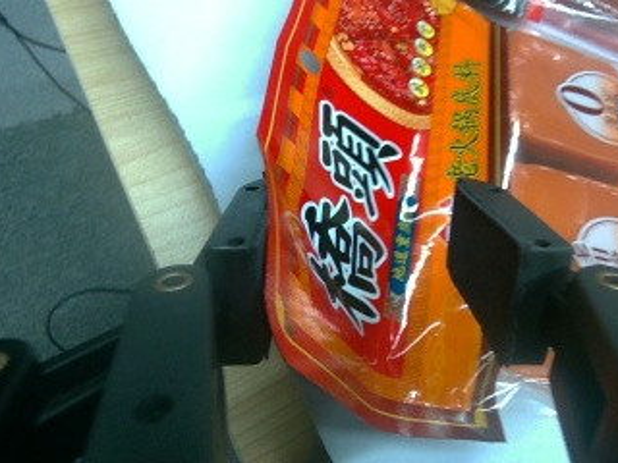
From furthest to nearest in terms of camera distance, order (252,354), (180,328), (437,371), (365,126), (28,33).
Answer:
(28,33) → (365,126) → (437,371) → (252,354) → (180,328)

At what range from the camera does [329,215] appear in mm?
124

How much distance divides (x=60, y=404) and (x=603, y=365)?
81mm

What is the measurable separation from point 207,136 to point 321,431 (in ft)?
0.320

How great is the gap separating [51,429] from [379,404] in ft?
0.243

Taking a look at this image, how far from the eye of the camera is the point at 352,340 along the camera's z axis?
115 millimetres

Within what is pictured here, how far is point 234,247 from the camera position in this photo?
80mm

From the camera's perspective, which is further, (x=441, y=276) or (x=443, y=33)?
(x=443, y=33)

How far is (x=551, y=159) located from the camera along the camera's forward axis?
138 millimetres

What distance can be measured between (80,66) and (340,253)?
12.6 centimetres

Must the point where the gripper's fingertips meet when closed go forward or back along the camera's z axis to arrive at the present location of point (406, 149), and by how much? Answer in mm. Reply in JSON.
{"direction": "forward", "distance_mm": 27}

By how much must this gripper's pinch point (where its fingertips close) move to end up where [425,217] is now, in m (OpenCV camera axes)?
(0.017, -0.011, 0.017)

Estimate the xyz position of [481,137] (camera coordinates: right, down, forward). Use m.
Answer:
(0.060, -0.033, 0.141)

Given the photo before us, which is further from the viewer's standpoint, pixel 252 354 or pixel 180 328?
pixel 252 354

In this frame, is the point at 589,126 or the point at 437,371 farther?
the point at 589,126

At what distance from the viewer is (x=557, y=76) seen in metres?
0.157

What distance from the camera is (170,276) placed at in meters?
0.078

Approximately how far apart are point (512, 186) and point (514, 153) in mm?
13

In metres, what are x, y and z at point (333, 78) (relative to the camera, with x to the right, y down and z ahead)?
(0.008, -0.052, 0.142)

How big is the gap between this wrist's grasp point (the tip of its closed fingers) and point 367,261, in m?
0.010

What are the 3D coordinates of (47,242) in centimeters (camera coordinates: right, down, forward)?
(-47.3, 1.9, 79.2)

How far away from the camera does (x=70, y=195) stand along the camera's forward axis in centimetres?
83.2

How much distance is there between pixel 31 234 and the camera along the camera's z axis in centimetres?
79.2

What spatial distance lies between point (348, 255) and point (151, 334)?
6.7cm

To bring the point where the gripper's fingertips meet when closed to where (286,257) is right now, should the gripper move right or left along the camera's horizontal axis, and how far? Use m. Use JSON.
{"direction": "left", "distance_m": 0.024}

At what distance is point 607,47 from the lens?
0.648ft

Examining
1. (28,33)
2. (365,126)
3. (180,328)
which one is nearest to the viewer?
(180,328)
